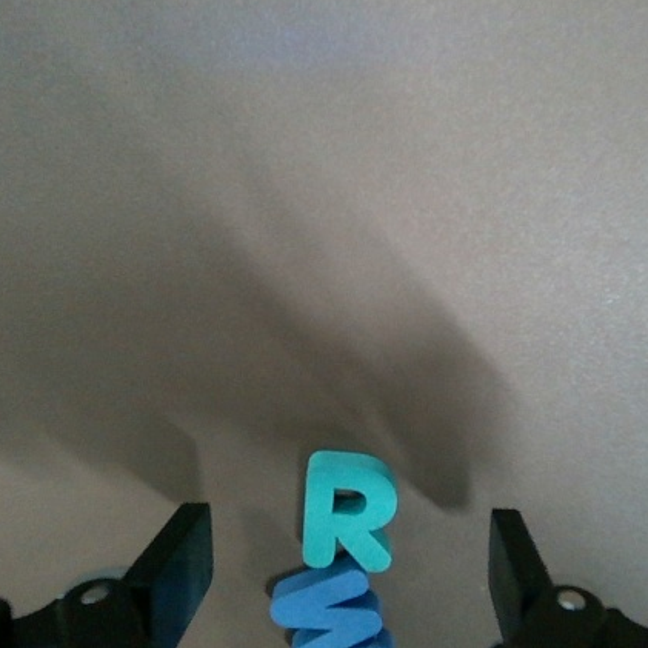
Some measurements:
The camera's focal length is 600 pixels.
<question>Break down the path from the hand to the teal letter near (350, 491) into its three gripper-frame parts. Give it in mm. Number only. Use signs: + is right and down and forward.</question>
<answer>0, -15, 3</answer>
